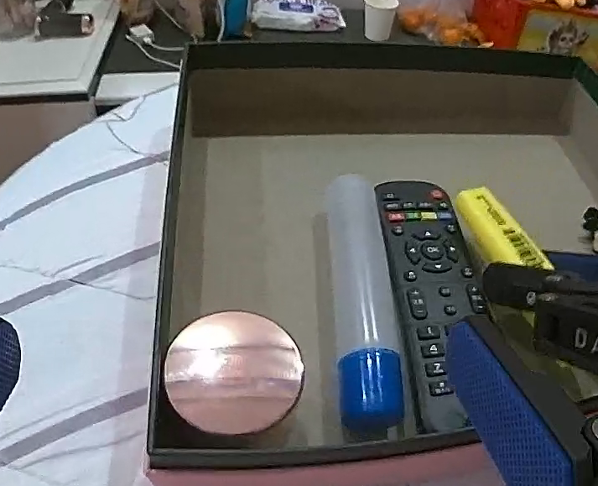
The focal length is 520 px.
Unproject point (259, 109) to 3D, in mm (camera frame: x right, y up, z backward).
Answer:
(-24, 82, -311)

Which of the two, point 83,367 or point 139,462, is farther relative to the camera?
point 83,367

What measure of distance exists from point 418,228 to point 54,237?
7.46 inches

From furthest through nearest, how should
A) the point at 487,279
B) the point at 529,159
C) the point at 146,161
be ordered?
the point at 529,159, the point at 146,161, the point at 487,279

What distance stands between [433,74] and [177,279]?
209 mm

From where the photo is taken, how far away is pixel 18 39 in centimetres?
89.2

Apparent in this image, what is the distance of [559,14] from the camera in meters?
0.931

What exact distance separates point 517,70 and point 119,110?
0.278 metres

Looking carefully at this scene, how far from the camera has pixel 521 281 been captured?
0.202 metres

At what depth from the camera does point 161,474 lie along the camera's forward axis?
15.0 cm

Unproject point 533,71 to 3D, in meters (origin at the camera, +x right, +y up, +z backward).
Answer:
(0.169, 0.113, -0.323)

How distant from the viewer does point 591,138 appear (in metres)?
0.318

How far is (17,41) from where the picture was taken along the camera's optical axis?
0.888m

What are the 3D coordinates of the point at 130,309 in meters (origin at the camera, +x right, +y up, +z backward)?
(-0.078, -0.032, -0.232)

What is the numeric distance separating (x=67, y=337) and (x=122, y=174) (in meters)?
0.111

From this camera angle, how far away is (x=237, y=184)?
0.288 metres

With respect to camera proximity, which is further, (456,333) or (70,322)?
(70,322)

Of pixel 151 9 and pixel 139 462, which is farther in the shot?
pixel 151 9

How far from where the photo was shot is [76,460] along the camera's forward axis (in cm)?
18.2

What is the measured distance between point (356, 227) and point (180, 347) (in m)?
0.110

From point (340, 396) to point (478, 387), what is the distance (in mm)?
101

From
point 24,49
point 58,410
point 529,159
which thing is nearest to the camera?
point 58,410

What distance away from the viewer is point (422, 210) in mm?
268
